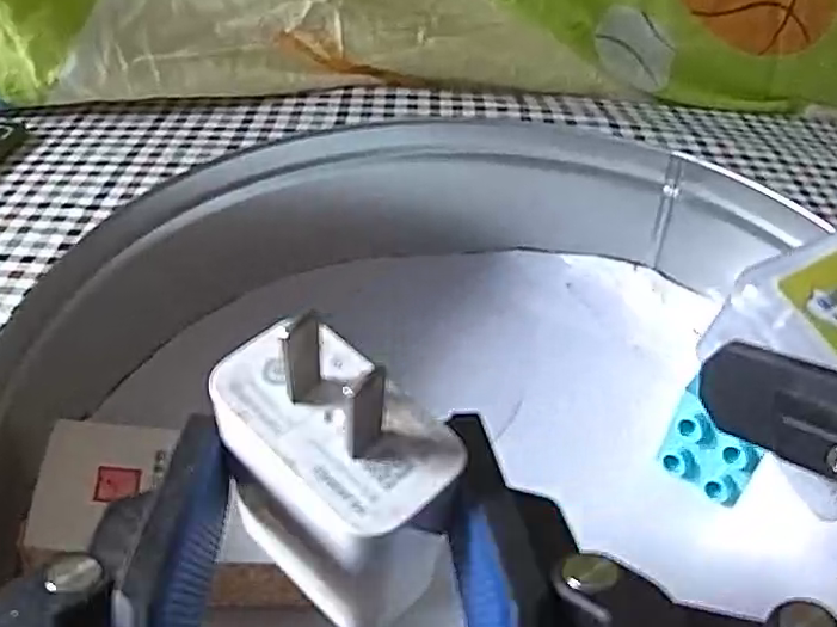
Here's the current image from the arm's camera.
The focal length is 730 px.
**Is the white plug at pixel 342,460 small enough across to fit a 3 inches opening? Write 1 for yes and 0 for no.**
1

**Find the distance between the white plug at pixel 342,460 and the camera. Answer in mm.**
Its depth is about 96 millimetres.

